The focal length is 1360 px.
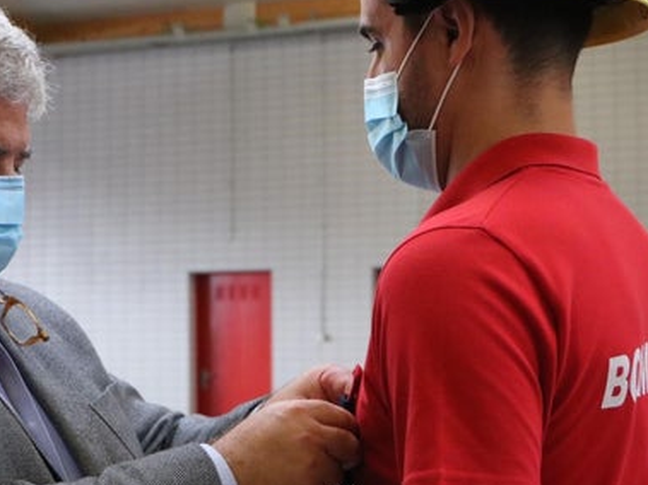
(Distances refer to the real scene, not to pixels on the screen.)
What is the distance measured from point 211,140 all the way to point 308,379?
1329 cm

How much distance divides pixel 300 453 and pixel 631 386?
1.30ft

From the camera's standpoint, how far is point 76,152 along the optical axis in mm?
15861

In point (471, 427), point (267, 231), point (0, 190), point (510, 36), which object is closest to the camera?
point (471, 427)

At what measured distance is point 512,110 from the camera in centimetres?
157

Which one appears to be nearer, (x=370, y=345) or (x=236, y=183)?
(x=370, y=345)

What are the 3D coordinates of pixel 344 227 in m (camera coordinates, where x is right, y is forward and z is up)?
(0.22, 14.58, 0.16)

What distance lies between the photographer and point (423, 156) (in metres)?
1.68

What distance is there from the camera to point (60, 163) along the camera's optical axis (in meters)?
16.0

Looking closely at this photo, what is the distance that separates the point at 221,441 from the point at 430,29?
58cm

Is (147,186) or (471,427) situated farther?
(147,186)

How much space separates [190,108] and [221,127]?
0.45 metres

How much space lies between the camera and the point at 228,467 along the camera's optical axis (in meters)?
1.68

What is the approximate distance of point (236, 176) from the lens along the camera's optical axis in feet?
49.4

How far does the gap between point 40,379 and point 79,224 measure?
45.9ft

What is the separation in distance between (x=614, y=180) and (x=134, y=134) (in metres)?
5.51

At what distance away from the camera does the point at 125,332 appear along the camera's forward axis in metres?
15.5

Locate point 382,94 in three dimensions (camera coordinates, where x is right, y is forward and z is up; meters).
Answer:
(0.07, 1.66, 0.18)

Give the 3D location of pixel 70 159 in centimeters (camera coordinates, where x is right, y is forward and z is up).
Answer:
(-300, 1590, 98)

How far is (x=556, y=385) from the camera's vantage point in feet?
4.60

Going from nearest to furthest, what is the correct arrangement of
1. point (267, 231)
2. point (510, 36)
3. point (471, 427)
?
point (471, 427)
point (510, 36)
point (267, 231)

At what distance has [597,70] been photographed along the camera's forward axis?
43.9ft

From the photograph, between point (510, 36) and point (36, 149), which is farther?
point (36, 149)
